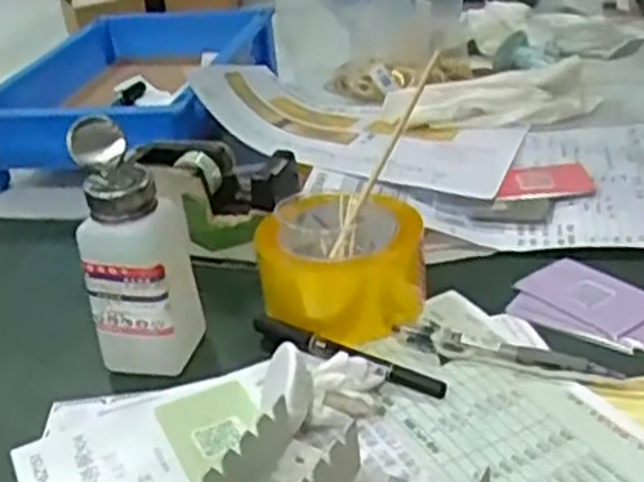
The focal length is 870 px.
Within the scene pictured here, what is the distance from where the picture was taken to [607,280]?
575mm

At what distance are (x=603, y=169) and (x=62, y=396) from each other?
44.3 cm

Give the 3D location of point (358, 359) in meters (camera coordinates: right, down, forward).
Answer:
(0.021, 0.067, 0.491)

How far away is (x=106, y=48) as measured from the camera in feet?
3.133

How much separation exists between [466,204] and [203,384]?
0.250 metres

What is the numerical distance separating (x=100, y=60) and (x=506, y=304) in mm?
578

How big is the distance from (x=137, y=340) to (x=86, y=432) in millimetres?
61

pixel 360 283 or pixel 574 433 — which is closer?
pixel 574 433

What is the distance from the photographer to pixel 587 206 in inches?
25.45

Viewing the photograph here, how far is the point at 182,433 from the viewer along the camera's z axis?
0.492 metres

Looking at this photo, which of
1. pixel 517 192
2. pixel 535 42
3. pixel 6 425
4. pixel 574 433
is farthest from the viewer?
pixel 535 42

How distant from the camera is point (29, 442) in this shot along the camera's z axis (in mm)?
490

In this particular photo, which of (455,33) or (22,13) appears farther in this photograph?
(22,13)

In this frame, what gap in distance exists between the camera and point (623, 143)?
73.4cm

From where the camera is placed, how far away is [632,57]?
887mm

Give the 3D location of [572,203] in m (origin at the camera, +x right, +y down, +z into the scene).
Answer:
(0.188, -0.028, 0.652)

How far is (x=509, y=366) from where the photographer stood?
1.662 feet

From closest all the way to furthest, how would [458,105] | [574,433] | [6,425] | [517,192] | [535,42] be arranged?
[574,433] → [6,425] → [517,192] → [458,105] → [535,42]

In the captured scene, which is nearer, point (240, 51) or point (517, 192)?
point (517, 192)

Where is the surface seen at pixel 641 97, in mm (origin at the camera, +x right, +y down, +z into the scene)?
(300, -135, 816)

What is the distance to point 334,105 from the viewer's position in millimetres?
884

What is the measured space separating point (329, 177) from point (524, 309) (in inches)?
7.73

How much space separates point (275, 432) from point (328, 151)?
1.162 ft
